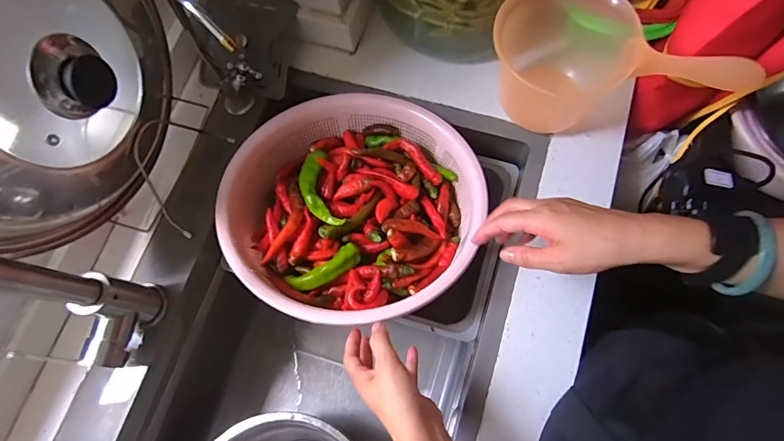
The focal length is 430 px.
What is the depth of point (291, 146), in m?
0.484
